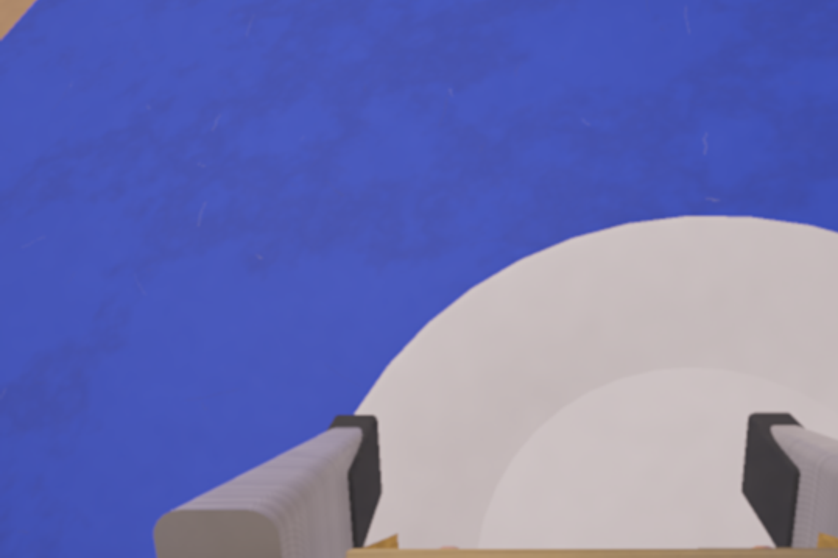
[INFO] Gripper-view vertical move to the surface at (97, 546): down
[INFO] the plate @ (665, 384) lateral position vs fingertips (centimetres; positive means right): 4
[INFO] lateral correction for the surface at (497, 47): left
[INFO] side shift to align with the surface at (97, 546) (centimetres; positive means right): -14
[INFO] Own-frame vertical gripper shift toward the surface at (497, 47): up
